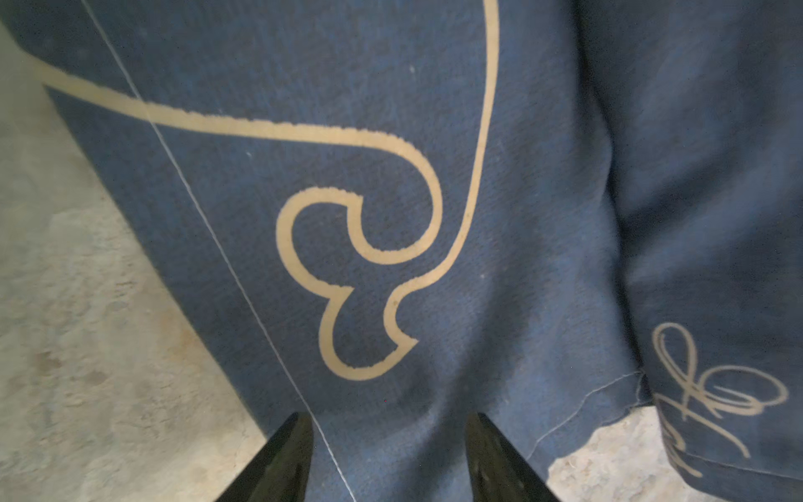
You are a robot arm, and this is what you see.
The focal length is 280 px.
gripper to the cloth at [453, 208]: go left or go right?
right
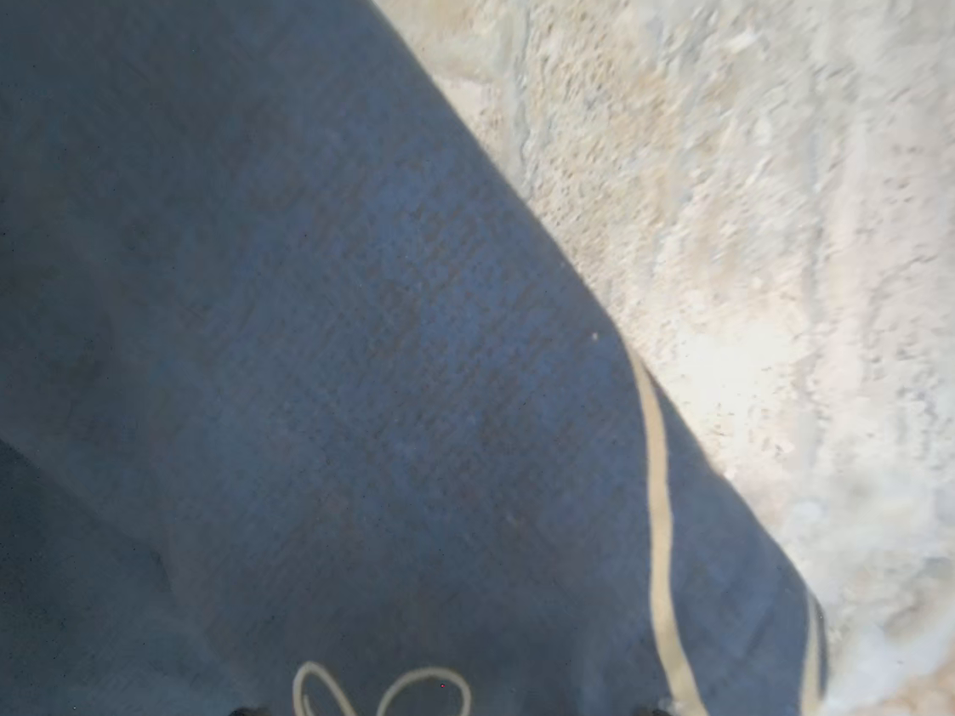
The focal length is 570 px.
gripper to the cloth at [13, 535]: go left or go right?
left
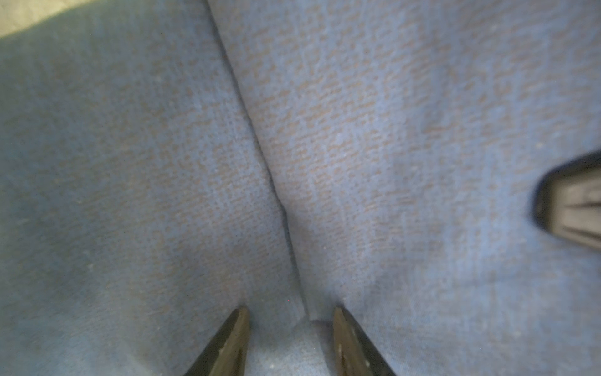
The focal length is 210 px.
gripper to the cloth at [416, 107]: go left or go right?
right
